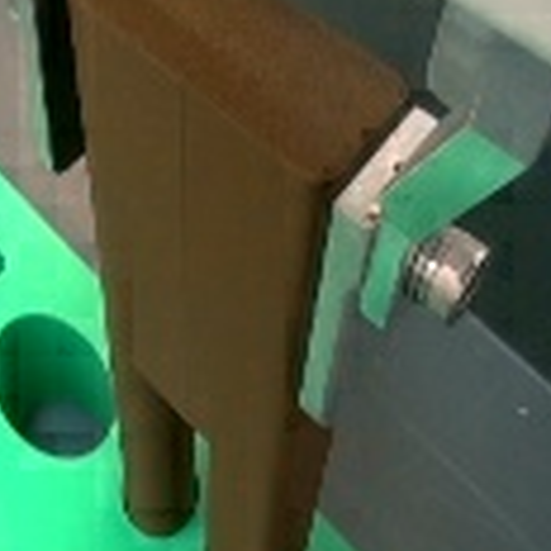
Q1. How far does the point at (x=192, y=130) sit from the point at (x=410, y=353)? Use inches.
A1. It's about 9.4 inches.

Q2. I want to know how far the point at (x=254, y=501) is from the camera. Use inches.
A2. Estimated at 6.5 inches.

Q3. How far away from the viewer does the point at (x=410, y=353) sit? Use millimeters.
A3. Maybe 347 millimeters.

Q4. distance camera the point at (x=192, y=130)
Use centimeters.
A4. The depth is 12.4 centimeters.

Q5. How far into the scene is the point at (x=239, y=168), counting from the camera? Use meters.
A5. Looks like 0.120 meters.

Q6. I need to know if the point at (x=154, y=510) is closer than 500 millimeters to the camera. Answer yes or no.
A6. yes

